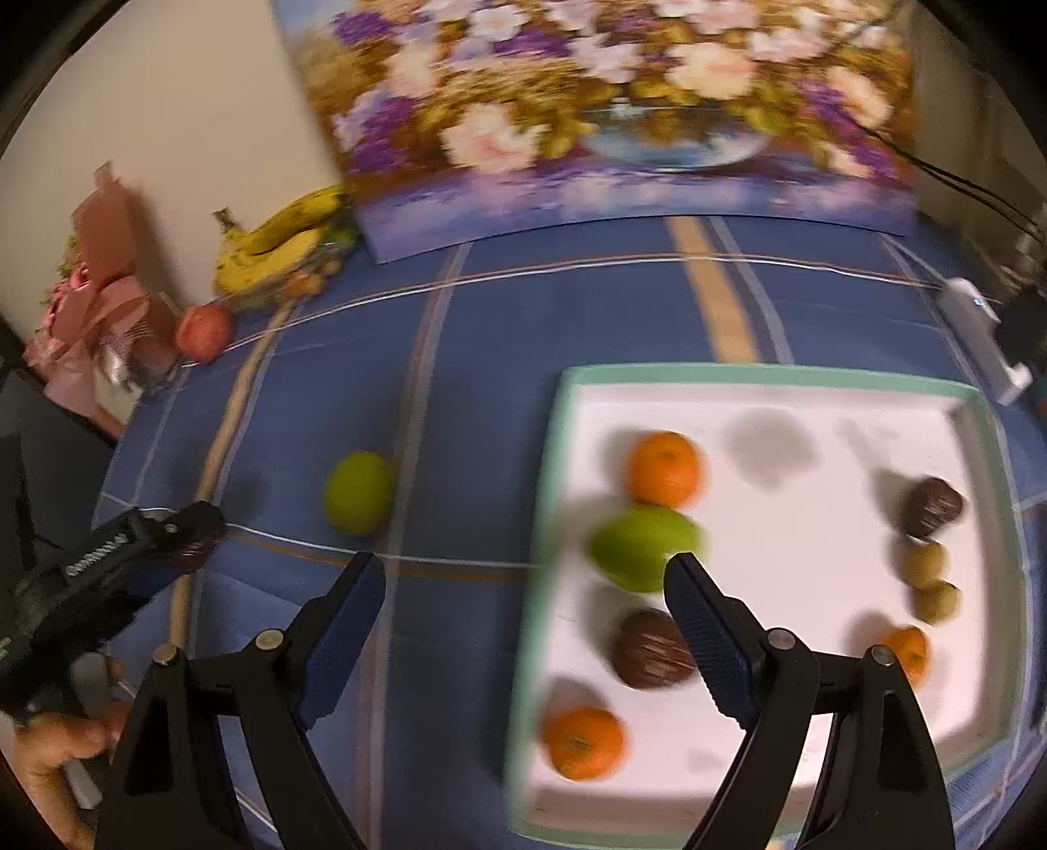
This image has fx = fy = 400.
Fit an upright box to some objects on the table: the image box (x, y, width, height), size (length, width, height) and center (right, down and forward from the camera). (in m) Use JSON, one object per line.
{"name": "green lime", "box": [323, 452, 70, 84], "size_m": [0.046, 0.029, 0.030], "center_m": [-0.093, 0.039, 0.215]}

